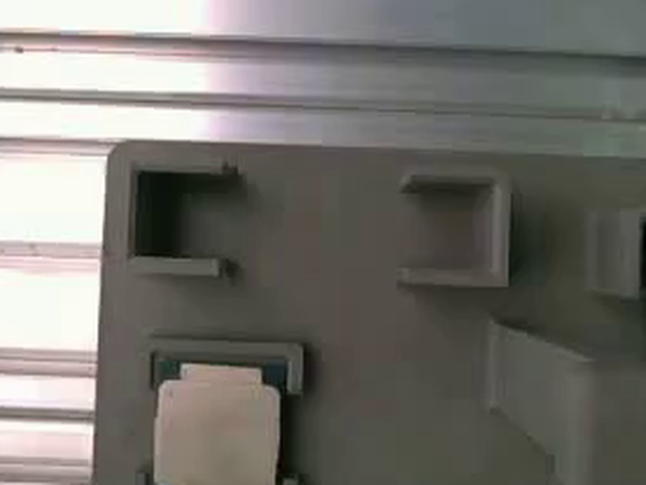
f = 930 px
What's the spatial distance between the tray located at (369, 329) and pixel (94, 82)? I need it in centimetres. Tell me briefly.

About 13.8 centimeters apart.

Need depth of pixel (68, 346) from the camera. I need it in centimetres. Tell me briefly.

Approximately 34.6 centimeters.

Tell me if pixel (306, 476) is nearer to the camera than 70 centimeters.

Yes

